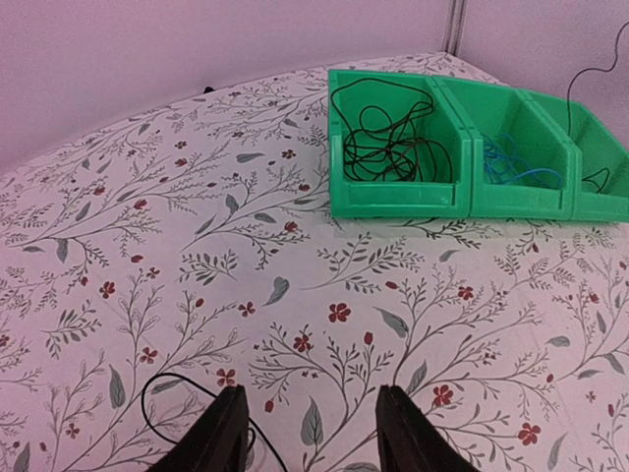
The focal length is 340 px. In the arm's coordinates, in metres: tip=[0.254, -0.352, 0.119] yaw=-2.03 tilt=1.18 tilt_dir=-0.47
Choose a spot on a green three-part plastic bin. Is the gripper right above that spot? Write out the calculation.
Green three-part plastic bin: pixel (391, 199)
Spot straight below the gripper: (309, 440)
Error right in the picture ≈ 0.067 m
Error up in the picture ≈ 0.175 m
Picture right, in the arm's axes = (cos(yaw), sin(yaw)) = (cos(-2.03), sin(-2.03)) = (-0.443, -0.896)
Picture up, in the arm's axes = (-sin(yaw), cos(yaw)) = (0.896, -0.443)
Move = error right * picture right + error up * picture up = 0.067 * (-0.443, -0.896) + 0.175 * (0.896, -0.443) = (0.127, -0.138) m
New position = tip + move = (0.254, -0.352) + (0.127, -0.138) = (0.381, -0.490) m
Length of the move = sqrt(0.127^2 + (-0.138)^2) = 0.188 m
Lined up (within 0.02 m)? 0.188 >= 0.02, so no
